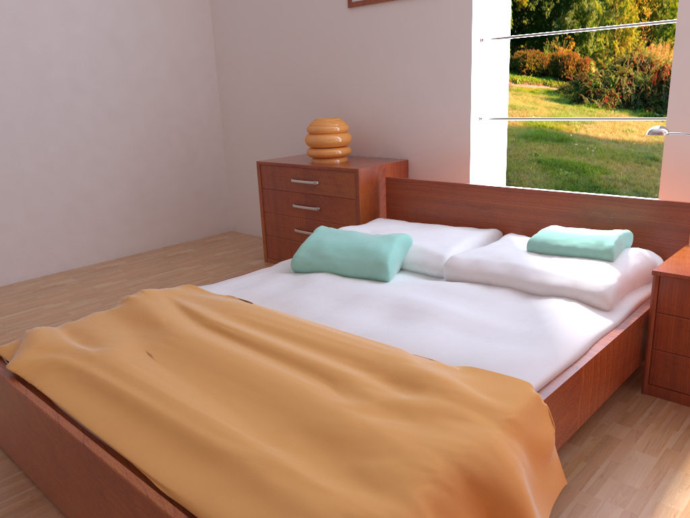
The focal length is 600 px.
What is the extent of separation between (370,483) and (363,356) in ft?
1.60

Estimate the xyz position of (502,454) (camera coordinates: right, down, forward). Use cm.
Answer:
(30, 38, 116)

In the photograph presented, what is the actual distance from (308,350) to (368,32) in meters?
2.24

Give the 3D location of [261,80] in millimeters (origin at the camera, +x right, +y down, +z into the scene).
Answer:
(-551, -1180, 3955)

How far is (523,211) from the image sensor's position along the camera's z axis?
260 cm

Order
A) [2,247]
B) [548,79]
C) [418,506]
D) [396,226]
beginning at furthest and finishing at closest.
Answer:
[548,79] → [2,247] → [396,226] → [418,506]

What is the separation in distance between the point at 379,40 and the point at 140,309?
204 centimetres

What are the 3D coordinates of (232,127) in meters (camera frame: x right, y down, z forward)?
(-0.81, -0.94, 4.29)

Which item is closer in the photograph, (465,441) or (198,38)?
(465,441)

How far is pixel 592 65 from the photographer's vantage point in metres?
4.43

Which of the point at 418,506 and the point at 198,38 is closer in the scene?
the point at 418,506

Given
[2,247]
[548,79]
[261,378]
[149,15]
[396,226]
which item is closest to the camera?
[261,378]

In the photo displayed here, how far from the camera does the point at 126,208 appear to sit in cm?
393

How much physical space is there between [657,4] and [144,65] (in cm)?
349

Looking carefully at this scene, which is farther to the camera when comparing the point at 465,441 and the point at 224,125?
the point at 224,125

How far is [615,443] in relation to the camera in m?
1.71

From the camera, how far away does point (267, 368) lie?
4.92 feet

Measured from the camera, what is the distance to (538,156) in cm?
480

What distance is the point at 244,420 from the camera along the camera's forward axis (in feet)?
4.28

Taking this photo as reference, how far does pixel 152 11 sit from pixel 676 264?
3411 mm

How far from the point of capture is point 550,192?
98.6 inches

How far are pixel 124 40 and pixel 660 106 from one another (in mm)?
3666

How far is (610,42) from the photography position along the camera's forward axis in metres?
4.33
